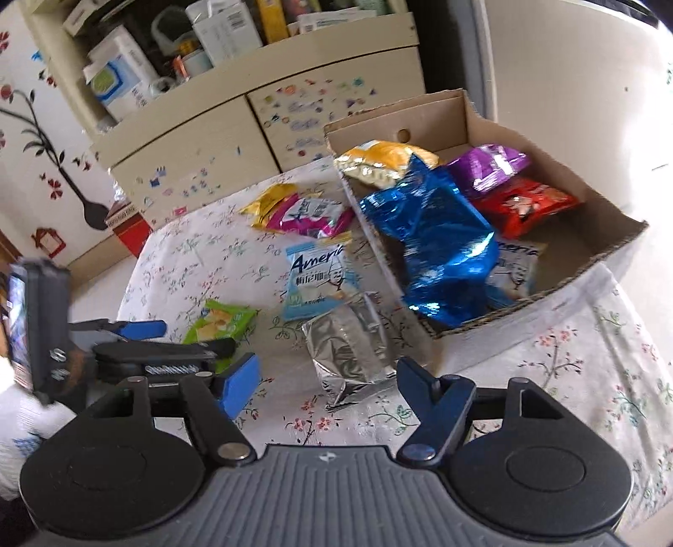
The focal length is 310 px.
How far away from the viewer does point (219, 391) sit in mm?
90

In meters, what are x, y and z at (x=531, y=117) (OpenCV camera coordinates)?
(0.312, -0.259, 0.348)

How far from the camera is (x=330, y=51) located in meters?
0.35

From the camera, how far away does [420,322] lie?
6.83 inches

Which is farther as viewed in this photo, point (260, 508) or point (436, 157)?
point (436, 157)

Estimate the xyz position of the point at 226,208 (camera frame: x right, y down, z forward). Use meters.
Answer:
(-0.160, -0.124, 0.470)

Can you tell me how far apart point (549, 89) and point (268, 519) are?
21.64 inches

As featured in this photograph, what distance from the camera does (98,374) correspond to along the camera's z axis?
153 mm

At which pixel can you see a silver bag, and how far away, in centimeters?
(349, 354), 20.9 centimeters

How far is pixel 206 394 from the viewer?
7.8 centimetres

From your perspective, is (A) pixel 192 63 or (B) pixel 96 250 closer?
(A) pixel 192 63

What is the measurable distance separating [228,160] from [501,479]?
507 mm

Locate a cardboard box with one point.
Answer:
(597, 253)

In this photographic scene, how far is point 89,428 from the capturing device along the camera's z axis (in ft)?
0.17

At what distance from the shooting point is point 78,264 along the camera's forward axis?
1050 millimetres

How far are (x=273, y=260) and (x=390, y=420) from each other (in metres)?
0.21

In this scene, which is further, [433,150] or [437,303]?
[433,150]

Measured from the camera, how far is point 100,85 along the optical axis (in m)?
0.31

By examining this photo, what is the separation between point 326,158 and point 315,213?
8.02 inches
